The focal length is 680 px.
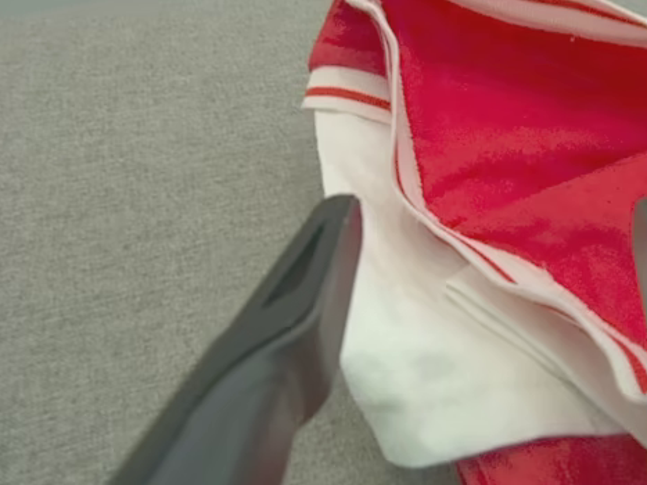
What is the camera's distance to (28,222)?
0.781 ft

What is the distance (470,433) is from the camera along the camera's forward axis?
144 mm

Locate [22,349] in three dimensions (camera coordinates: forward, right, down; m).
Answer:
(0.202, -0.078, 0.028)

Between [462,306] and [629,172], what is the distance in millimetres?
57

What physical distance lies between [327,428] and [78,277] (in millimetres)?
91

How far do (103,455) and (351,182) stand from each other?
90 mm

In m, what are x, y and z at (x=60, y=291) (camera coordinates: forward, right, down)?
(0.215, -0.073, 0.013)

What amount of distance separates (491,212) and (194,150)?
0.123 meters

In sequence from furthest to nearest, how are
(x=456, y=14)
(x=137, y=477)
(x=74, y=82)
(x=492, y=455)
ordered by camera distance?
(x=74, y=82) > (x=456, y=14) > (x=492, y=455) > (x=137, y=477)

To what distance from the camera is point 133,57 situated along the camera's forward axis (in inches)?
12.46

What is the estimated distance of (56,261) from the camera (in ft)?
0.734

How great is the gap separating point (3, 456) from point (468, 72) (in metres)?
0.155

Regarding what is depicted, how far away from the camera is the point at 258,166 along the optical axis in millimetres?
248

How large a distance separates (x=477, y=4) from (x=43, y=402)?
0.156m

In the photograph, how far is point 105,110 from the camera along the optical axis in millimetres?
283

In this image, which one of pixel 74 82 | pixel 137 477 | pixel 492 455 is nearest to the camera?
pixel 137 477

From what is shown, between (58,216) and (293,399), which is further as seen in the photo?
(58,216)

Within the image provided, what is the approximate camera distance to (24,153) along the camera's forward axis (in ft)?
0.872

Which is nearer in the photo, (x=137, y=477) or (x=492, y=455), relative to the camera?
(x=137, y=477)

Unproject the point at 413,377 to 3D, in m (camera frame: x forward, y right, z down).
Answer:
(0.149, 0.020, 0.029)

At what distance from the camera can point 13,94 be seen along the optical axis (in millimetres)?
299

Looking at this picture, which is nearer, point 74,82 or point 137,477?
point 137,477

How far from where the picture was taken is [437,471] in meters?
0.165
